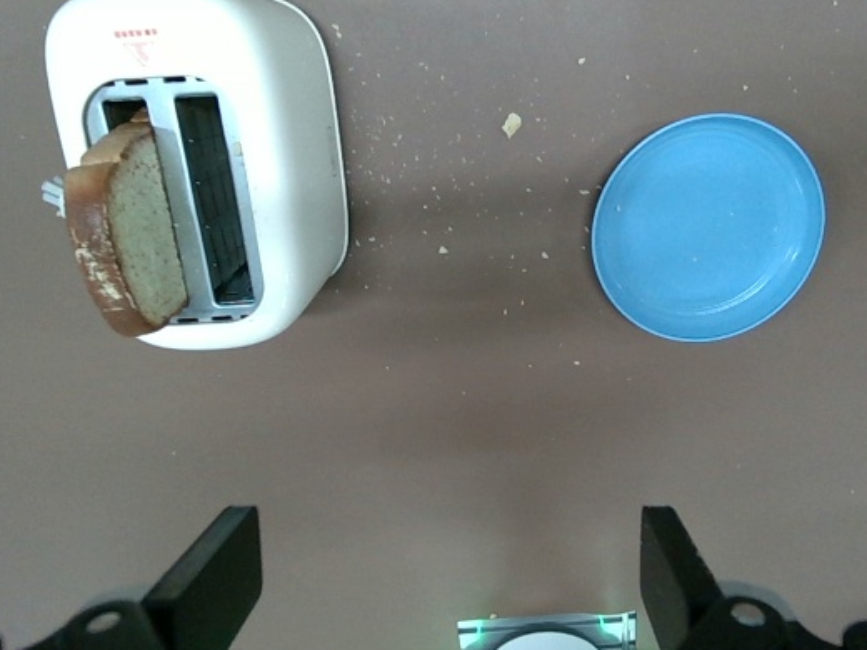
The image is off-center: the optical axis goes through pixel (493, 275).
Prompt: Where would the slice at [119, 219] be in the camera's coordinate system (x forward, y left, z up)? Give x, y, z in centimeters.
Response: (33.1, 19.4, 2.9)

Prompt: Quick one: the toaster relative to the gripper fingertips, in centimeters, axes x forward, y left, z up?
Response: (19.8, 14.2, 18.2)

